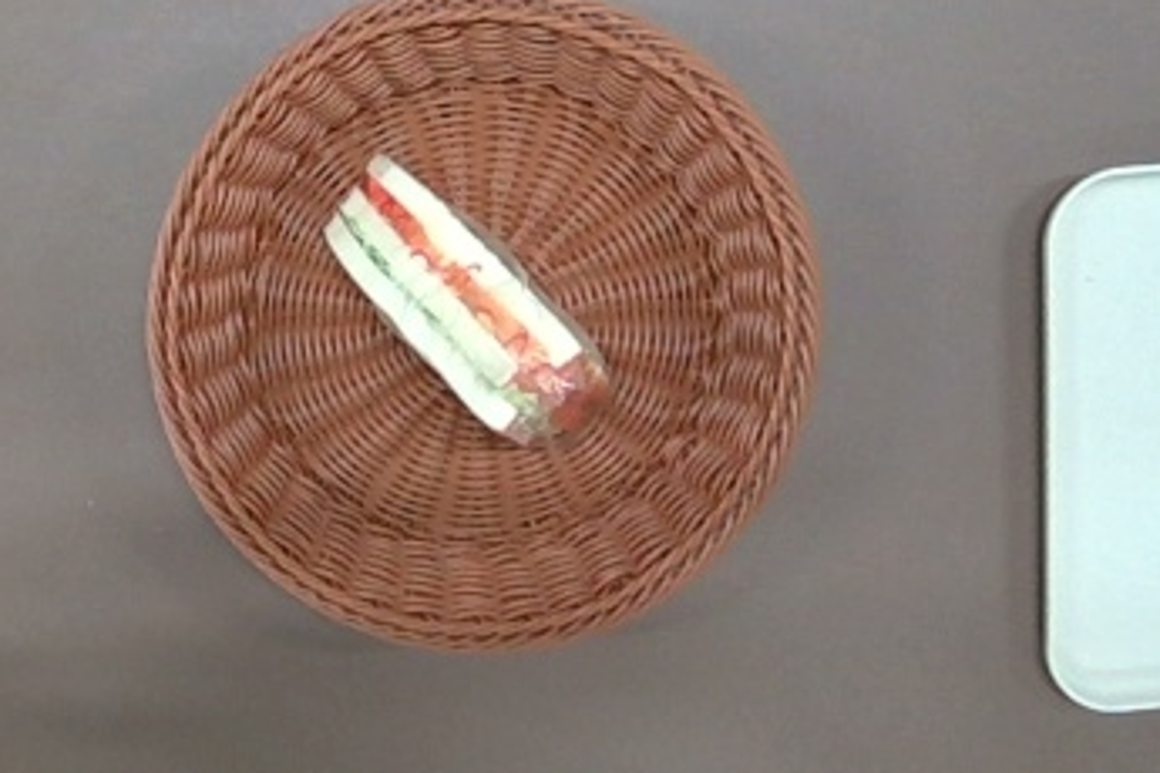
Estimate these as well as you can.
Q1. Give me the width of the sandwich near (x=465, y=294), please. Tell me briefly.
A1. The sandwich near (x=465, y=294) measures 2.1 inches across.

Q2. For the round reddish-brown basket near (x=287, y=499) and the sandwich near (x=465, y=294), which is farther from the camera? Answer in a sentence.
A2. Between the round reddish-brown basket near (x=287, y=499) and the sandwich near (x=465, y=294), the greater distance from the camera belongs to the round reddish-brown basket.

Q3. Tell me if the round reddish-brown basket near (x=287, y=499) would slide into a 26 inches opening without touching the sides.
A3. Yes

